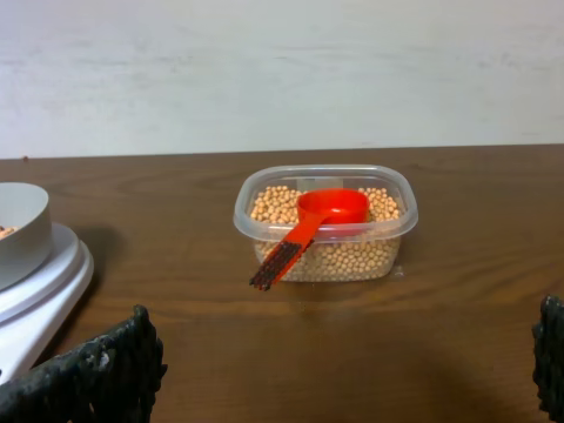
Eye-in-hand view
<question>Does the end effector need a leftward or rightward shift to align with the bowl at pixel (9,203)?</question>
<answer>left</answer>
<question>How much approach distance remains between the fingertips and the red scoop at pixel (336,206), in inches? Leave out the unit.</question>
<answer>9.2</answer>
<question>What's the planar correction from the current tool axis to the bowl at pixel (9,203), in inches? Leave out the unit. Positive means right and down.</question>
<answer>-11.6, 2.5</answer>
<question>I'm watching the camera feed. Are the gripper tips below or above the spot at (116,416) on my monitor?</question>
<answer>above</answer>
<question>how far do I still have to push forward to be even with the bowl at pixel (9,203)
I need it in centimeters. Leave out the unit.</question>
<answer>23.4</answer>
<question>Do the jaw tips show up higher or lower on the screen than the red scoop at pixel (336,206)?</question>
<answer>lower</answer>
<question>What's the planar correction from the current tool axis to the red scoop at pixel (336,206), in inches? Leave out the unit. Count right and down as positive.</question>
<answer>-0.2, 2.6</answer>
